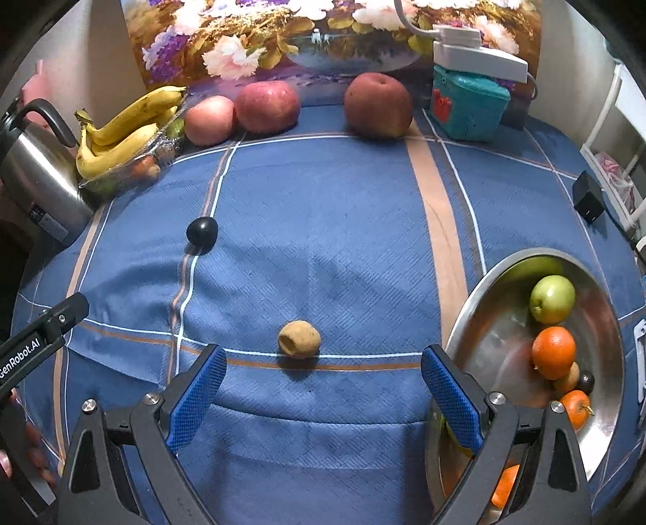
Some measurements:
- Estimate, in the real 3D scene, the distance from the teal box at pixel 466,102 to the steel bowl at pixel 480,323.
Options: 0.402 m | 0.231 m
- 0.231 m
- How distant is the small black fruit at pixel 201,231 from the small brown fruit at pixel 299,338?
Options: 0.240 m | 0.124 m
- 0.124 m
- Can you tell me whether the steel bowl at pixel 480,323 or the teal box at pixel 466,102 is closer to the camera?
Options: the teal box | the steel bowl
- the steel bowl
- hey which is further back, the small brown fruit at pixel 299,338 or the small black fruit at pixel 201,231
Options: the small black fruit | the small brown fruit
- the small black fruit
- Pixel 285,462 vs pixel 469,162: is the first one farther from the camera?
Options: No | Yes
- No
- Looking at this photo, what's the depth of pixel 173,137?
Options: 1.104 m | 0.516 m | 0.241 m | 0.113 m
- 0.241 m
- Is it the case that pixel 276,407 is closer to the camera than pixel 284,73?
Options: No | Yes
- Yes
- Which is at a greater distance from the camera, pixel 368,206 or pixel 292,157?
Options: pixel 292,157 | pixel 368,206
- pixel 292,157
